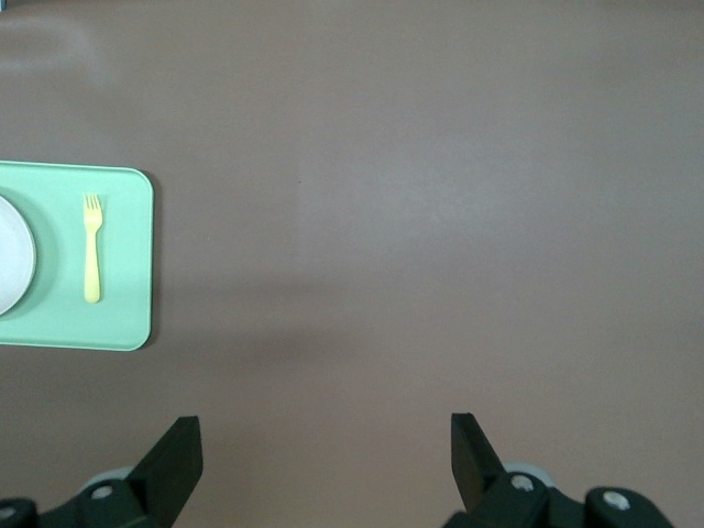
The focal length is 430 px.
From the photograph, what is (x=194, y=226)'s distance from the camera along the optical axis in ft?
2.023

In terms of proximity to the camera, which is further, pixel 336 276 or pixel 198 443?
pixel 336 276

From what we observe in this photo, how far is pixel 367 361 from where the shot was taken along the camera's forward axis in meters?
0.631

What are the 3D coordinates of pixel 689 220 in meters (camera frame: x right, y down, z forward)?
(0.486, -0.066, 0.613)

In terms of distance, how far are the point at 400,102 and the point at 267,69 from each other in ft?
0.636

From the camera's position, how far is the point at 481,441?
126mm

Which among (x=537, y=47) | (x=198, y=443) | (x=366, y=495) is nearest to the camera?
(x=198, y=443)

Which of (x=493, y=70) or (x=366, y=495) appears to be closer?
(x=493, y=70)

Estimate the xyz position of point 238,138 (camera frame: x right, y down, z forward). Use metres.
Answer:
(-0.167, -0.182, 0.606)

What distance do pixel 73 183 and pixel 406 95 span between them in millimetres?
495

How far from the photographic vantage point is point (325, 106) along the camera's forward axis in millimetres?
602

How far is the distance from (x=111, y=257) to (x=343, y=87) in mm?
417

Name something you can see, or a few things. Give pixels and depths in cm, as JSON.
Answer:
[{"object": "fork", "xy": [94, 246], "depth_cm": 61.6}, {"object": "tray", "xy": [122, 276], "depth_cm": 62.0}]

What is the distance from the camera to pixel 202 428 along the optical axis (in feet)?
2.100

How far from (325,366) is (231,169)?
1.042 ft

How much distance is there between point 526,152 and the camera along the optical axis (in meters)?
0.606

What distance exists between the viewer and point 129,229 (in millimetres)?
614

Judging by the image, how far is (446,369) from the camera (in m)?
0.631
